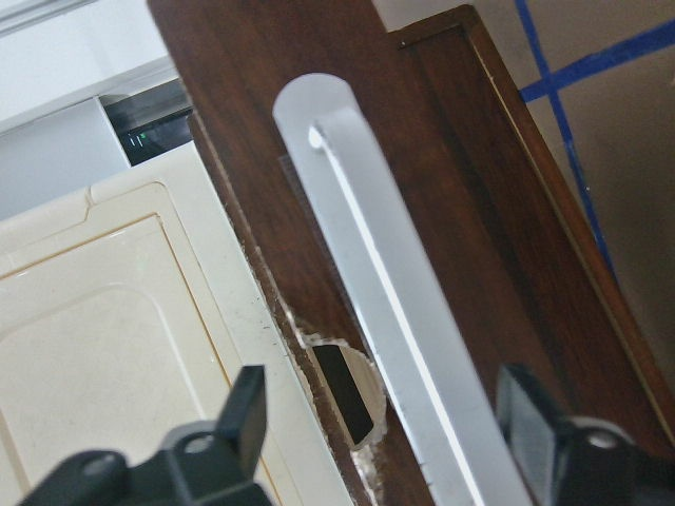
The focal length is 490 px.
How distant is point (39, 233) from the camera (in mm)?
296

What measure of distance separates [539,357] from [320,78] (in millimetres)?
127

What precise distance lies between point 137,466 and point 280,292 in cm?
7.4

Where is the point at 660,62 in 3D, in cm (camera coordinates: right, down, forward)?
(13.5, -8.1, 21.1)

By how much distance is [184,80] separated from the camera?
0.555 ft

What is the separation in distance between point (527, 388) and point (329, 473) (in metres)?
0.199

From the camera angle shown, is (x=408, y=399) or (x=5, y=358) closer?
(x=408, y=399)

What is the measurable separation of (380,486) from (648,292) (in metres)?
0.209

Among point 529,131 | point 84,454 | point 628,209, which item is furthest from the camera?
point 529,131

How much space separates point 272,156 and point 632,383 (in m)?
0.265

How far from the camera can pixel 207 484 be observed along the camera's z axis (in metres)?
0.084

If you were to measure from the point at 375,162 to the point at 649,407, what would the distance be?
0.265 metres

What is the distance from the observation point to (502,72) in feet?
1.049

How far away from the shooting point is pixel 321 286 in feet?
0.553

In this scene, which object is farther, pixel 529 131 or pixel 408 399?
pixel 529 131

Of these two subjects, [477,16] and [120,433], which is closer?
[120,433]

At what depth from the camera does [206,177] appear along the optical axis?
0.309m

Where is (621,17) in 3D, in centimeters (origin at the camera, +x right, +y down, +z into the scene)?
(12.3, -10.5, 21.9)

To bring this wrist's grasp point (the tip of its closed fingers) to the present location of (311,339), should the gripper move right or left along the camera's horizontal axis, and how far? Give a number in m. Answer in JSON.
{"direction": "left", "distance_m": 0.023}

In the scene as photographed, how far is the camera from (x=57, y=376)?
290 mm

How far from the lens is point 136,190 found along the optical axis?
306 mm

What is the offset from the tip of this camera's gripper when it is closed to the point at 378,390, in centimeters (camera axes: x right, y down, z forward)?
(-0.1, 0.8, 0.6)

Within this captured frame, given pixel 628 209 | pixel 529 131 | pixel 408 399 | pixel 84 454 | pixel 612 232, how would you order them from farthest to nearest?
1. pixel 529 131
2. pixel 612 232
3. pixel 628 209
4. pixel 408 399
5. pixel 84 454

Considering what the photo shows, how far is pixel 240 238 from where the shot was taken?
30.1 cm

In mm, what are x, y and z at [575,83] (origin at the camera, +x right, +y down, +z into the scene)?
(124, -91, 267)

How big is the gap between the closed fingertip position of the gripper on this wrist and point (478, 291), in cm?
4.7

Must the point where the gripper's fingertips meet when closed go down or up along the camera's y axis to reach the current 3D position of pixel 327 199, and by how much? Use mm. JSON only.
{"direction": "up", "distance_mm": 54}
